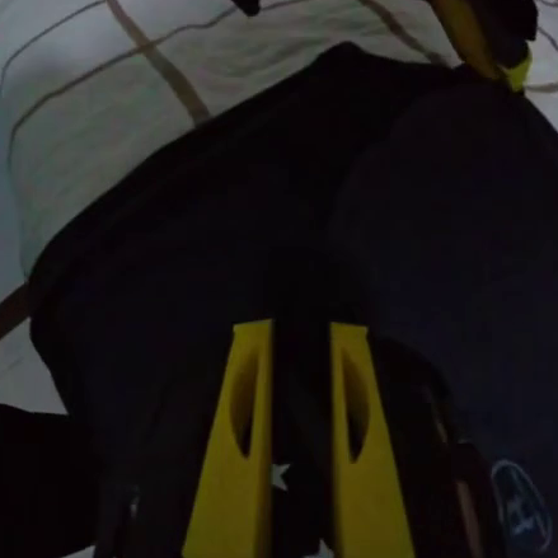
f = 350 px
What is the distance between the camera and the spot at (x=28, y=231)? 29.2cm
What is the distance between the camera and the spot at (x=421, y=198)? 24.4cm
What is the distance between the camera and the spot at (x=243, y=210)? 24.8cm
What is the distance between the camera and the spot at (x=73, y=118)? 32.7cm
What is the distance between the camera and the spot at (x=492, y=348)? 20.6cm
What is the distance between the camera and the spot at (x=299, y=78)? 29.3cm
